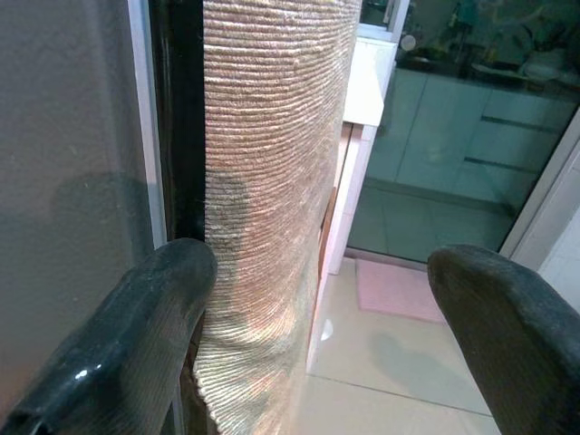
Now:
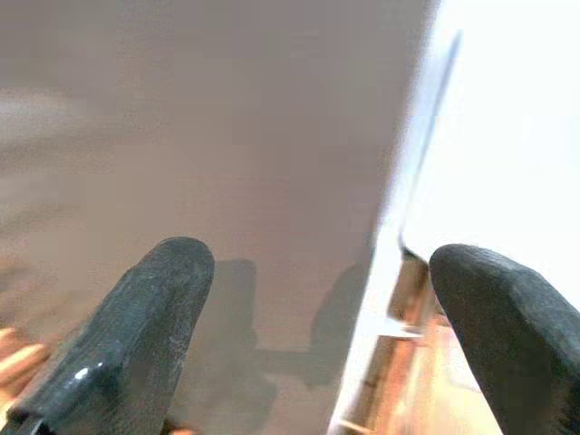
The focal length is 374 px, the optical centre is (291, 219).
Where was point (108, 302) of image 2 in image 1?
on the gripper
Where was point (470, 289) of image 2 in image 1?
on the gripper
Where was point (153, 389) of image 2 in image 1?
on the gripper
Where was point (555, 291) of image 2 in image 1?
on the gripper
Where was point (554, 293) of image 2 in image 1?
on the gripper
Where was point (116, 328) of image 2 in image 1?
on the gripper
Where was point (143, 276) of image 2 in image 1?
on the gripper
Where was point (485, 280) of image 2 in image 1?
on the gripper
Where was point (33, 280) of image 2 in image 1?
out of view
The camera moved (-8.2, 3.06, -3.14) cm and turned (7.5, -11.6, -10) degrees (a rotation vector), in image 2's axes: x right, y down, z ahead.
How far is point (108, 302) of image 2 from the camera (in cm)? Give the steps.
Match in image 1: it moves with the camera, so can't triangulate
Depth by eye ~ 6.7 cm
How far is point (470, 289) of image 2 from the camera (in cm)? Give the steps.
Match in image 1: it moves with the camera, so can't triangulate
Depth by eye ~ 8.3 cm
